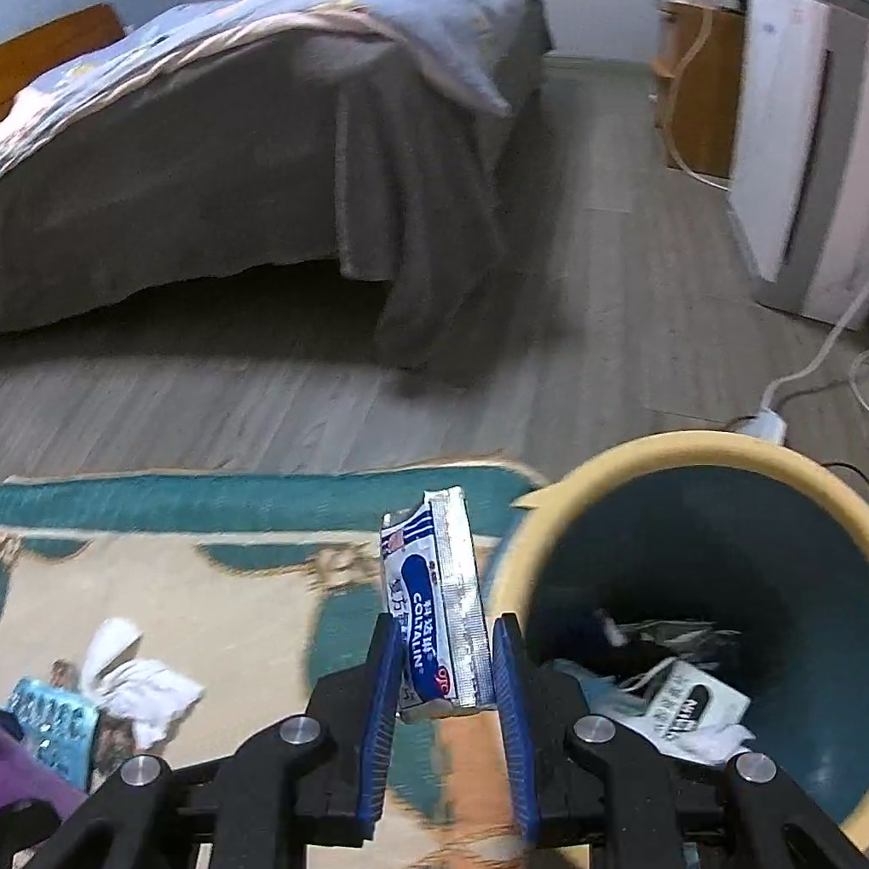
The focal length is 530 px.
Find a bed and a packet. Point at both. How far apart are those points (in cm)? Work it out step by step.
Bed: pixel (250, 197), depth ~ 59.1 cm
Packet: pixel (438, 614), depth ~ 11.9 cm
Offset across the image ~ 52.2 cm
Depth offset = 59.1 - 11.9 = 47.2 cm
Distance = sqrt(offset across the image**2 + depth offset**2) = sqrt(52.2**2 + 47.2**2) = 70.4 cm
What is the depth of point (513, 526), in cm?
27.3
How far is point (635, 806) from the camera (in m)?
0.061
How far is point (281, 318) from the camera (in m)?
0.837
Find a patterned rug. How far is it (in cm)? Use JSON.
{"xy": [182, 589], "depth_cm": 30.1}
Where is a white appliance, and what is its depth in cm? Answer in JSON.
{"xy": [838, 171], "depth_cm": 49.2}
